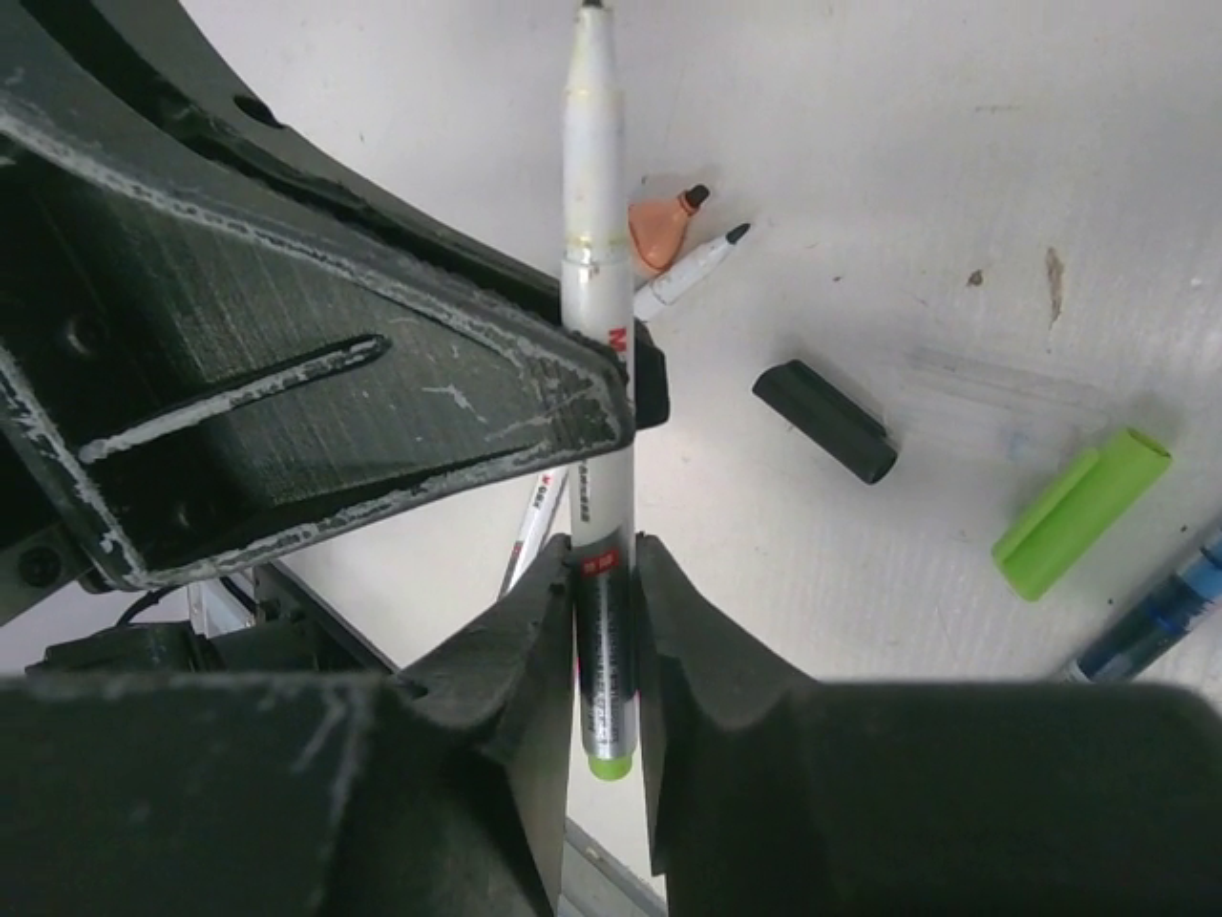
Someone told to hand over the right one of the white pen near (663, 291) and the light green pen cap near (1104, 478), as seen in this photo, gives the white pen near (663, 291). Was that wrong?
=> yes
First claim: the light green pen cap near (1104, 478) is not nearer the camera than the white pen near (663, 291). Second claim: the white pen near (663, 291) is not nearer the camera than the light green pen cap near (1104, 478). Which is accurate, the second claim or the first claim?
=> the second claim
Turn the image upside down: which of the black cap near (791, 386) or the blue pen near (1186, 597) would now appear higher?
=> the blue pen
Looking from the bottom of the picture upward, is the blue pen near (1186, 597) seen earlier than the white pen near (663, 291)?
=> yes
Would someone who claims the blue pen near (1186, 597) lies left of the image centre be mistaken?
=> yes
